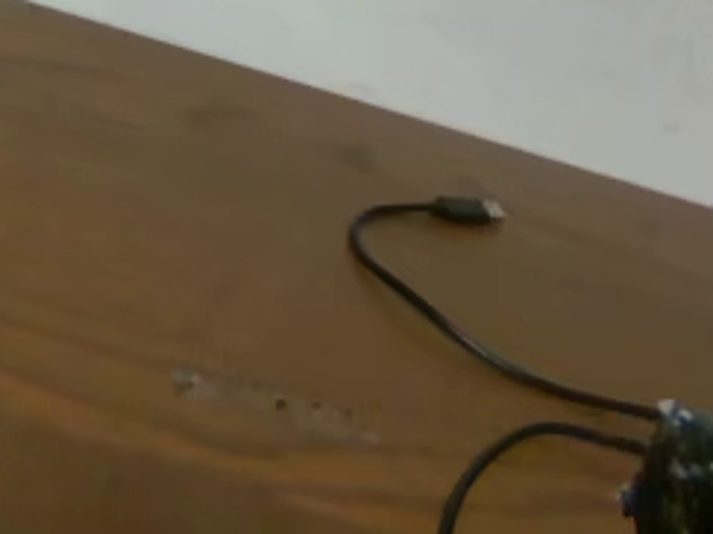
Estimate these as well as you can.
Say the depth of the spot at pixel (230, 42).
approx. 60.5 cm
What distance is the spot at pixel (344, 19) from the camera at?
approx. 60.2 cm
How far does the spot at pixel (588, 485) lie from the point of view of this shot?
approx. 41.1 cm
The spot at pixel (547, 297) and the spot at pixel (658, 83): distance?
approx. 20.5 cm
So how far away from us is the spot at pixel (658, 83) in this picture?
approx. 64.6 cm
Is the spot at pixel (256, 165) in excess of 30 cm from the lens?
yes
